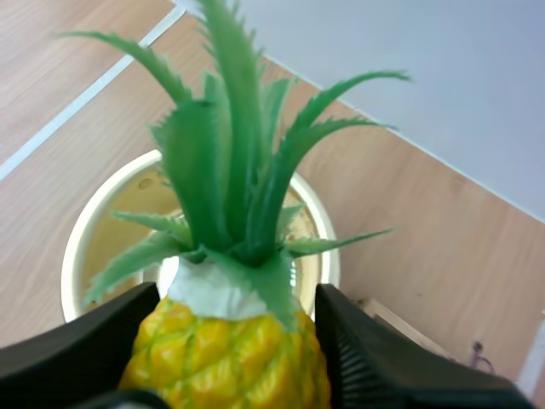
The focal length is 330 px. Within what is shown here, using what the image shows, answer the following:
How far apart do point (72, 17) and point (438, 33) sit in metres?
0.369

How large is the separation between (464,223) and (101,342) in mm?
290

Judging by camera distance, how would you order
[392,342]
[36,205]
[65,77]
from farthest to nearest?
1. [65,77]
2. [36,205]
3. [392,342]

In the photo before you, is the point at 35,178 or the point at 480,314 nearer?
the point at 480,314

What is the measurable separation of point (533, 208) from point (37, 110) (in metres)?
0.466

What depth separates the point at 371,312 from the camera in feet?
0.773

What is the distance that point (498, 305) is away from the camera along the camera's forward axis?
0.262 meters

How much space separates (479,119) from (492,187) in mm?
62

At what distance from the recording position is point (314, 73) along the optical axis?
327 millimetres

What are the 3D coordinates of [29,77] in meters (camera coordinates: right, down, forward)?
(-0.247, -0.132, 0.330)

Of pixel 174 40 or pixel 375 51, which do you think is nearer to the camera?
pixel 375 51

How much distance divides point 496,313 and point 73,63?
45.5 cm

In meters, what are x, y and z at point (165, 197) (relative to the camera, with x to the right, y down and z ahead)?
(-0.082, -0.008, 0.249)

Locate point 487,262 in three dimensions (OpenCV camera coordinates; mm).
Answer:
(178, 46, 273)

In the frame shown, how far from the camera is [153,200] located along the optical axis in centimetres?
24.3

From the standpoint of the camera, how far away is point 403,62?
29.1cm

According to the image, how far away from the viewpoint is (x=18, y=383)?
0.061 m

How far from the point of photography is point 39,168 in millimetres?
296

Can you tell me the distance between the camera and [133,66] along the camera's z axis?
0.335m

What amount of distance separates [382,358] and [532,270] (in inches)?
11.07

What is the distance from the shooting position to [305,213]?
212 millimetres

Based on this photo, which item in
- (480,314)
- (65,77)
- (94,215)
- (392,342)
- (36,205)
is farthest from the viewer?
(65,77)
